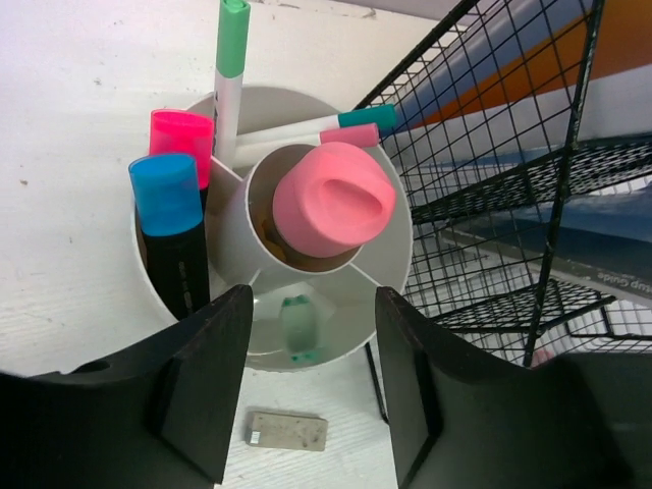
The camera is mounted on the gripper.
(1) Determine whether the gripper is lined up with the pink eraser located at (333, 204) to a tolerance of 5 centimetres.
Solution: Yes
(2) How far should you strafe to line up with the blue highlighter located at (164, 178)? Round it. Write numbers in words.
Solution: Six centimetres to the left
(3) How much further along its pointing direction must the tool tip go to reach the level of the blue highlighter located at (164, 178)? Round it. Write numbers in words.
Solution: Four centimetres
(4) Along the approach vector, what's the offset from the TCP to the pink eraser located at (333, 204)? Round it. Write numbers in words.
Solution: Two centimetres
